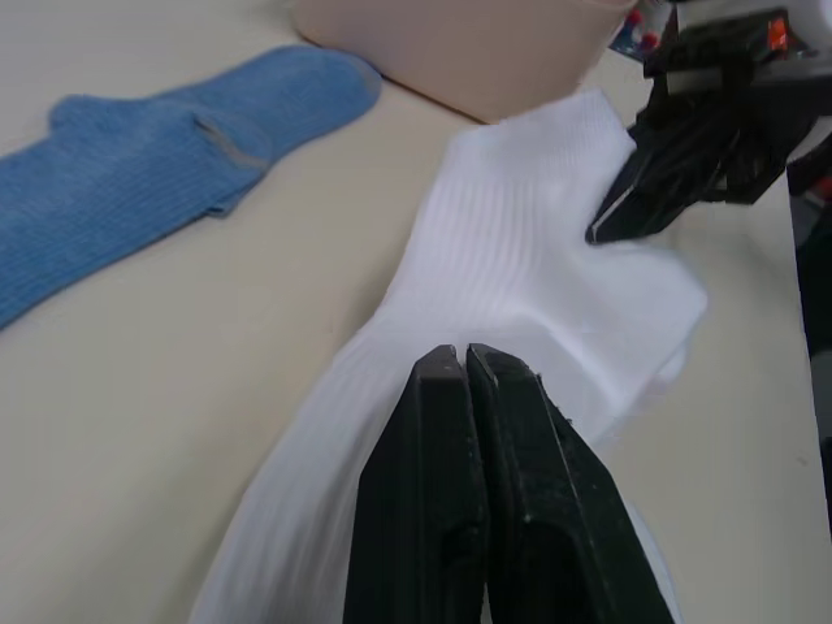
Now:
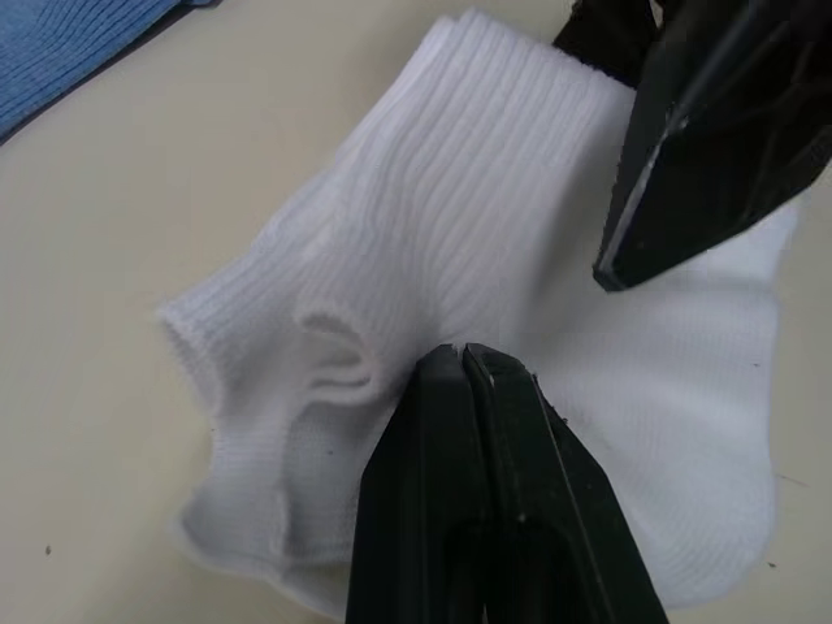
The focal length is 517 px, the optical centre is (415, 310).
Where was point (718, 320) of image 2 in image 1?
hidden
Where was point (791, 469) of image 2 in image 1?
out of view
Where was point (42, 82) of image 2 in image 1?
[73, 263]
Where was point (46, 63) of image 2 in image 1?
[79, 246]
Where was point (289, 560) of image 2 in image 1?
out of view
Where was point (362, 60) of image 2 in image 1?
[339, 295]
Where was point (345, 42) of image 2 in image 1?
[327, 276]
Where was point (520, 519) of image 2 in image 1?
on the gripper
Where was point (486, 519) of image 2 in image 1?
on the gripper
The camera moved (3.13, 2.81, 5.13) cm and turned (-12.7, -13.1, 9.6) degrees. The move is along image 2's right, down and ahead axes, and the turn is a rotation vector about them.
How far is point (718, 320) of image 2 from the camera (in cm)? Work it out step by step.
In image 1: hidden, so can't triangulate
Depth by eye ≈ 10.0 cm
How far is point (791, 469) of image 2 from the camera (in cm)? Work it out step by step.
In image 1: out of view, so can't triangulate
Depth by eye ≈ 10.4 cm
